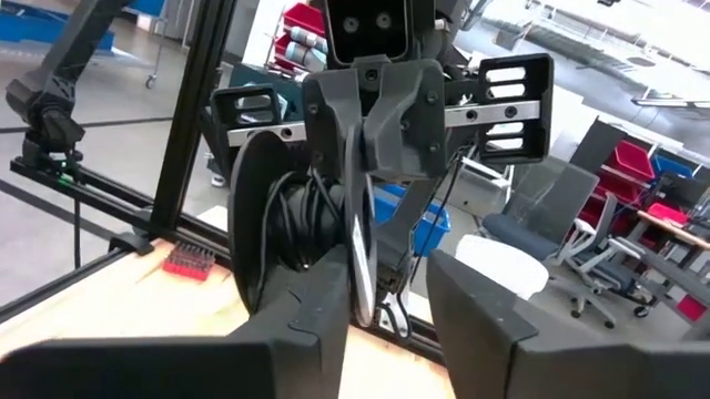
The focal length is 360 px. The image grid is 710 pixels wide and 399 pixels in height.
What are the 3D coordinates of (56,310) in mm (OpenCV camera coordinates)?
(-341, 124, 403)

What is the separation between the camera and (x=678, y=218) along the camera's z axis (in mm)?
3243

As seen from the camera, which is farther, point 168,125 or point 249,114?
point 168,125

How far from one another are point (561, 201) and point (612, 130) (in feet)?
6.34

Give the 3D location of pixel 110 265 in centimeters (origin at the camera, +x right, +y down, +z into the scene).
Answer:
(-34.4, 8.9, 49.6)

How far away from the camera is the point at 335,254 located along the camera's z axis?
0.10 metres

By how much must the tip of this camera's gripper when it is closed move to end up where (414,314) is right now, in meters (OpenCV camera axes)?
(0.097, 0.193, 0.562)

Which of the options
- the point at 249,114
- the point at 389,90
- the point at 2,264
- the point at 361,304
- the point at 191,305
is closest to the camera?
the point at 361,304

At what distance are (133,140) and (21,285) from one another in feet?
5.50

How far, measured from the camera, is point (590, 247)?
3046mm

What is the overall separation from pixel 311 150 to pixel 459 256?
159.8 cm

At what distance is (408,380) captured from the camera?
1.695 feet

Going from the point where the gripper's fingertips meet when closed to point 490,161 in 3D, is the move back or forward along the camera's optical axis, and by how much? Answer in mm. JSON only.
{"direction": "forward", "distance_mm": 88}

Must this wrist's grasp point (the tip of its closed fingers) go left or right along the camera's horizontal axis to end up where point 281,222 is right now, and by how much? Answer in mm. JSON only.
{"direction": "left", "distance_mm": 35}

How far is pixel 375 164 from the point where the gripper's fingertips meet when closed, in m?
0.03

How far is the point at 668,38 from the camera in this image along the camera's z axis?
3.71 meters

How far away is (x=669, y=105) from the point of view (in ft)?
14.02

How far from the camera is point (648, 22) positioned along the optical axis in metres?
3.74

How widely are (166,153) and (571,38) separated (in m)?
5.02

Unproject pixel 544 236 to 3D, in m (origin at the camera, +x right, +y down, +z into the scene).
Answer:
(1.363, 0.256, 2.598)

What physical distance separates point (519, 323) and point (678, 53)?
5202 mm

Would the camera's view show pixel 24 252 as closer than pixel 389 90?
No

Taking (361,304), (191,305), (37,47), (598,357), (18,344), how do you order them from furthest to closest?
(37,47), (191,305), (18,344), (361,304), (598,357)

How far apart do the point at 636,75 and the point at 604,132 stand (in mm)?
1117

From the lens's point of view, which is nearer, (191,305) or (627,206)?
(191,305)

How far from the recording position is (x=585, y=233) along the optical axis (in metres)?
2.55

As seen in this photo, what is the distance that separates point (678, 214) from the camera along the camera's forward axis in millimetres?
3254
